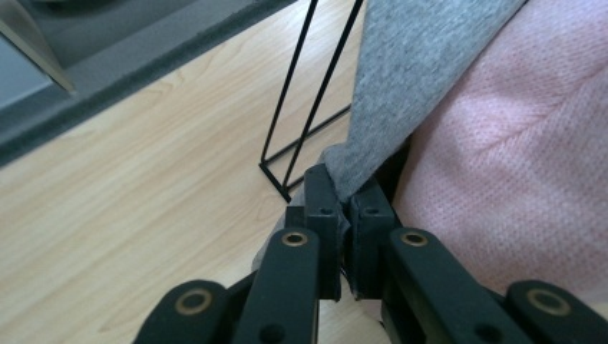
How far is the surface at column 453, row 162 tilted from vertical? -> 23°
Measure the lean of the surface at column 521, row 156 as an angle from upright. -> 46°
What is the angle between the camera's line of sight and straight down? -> 28°
